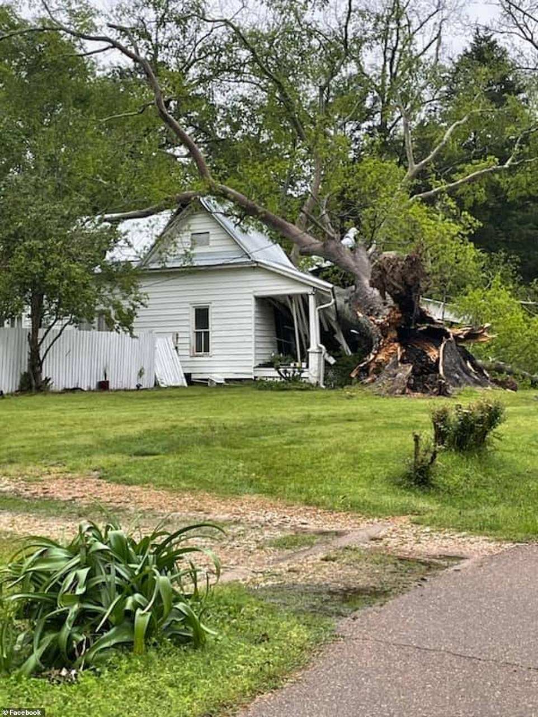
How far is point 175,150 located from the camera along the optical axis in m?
28.7

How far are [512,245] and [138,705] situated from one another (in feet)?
140

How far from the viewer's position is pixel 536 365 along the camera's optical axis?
23.5 m

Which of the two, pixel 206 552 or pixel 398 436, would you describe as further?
pixel 398 436

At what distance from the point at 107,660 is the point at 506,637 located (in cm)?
214

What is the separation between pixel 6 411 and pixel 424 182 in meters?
23.8

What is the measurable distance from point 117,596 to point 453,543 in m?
3.63

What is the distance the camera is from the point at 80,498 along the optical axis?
832cm

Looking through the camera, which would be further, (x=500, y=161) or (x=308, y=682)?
(x=500, y=161)

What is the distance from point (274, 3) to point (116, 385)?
1315 cm

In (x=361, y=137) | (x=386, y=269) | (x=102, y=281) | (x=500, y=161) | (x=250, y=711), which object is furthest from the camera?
(x=500, y=161)

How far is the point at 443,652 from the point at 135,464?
6.33 meters

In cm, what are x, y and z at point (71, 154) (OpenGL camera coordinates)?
(-595, 616, -2400)

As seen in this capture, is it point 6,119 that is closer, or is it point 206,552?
point 206,552

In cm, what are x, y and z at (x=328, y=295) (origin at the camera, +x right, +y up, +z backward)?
(178, 190, -2402)

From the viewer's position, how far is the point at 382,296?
840 inches

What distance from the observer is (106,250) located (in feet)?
72.2

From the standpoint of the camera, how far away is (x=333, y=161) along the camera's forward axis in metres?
23.7

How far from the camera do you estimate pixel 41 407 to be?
55.1 ft

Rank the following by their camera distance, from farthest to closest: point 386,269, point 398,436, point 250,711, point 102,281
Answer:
1. point 102,281
2. point 386,269
3. point 398,436
4. point 250,711

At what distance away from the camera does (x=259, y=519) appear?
761cm

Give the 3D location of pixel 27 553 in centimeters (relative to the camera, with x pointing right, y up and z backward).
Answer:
(-176, -141, -579)

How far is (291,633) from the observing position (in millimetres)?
4332
